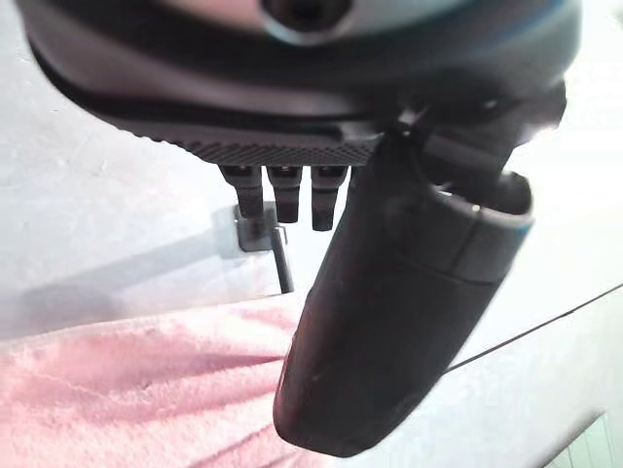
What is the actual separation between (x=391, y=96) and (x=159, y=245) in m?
0.300

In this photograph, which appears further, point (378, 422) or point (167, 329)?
point (167, 329)

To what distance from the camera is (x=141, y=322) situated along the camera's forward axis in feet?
0.725

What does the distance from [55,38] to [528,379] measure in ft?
2.277

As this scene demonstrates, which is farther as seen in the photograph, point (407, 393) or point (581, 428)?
point (581, 428)

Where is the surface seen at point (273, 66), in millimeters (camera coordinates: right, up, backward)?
(-6, 27, -44)

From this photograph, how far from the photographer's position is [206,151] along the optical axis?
7.3 cm

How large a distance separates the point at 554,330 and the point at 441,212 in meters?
0.716

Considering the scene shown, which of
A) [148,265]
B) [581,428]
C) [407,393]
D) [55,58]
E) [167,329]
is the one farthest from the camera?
[581,428]

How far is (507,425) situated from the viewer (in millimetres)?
485

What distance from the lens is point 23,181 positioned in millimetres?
251

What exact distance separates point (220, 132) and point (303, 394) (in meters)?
0.070

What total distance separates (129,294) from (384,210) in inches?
11.55

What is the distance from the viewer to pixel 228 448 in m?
0.236

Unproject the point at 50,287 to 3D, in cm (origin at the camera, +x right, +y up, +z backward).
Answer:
(-22.3, -3.6, -24.8)

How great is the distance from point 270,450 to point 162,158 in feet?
0.979

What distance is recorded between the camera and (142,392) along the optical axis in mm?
220

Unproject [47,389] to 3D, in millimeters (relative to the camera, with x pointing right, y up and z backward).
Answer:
(-173, -94, -189)

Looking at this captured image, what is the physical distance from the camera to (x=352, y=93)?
47 mm

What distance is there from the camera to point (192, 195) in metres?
0.318

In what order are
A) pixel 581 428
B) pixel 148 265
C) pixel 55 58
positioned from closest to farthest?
pixel 55 58 < pixel 148 265 < pixel 581 428

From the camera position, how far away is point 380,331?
6.2 cm
